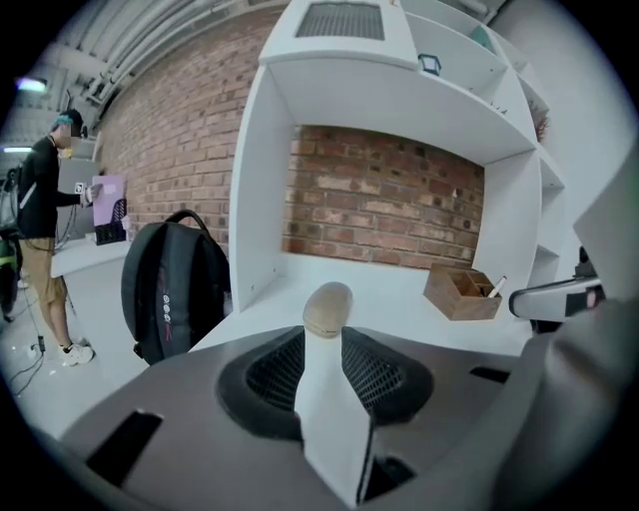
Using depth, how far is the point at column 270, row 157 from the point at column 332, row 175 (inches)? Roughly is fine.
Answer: ~10 inches
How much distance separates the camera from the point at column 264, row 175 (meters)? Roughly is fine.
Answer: ~0.29 meters
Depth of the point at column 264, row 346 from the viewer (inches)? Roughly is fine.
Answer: ~3 inches
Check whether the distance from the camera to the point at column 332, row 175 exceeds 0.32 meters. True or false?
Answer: true
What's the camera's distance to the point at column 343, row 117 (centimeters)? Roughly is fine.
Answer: ~34 centimeters
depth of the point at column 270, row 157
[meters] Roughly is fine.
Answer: ~0.29 meters
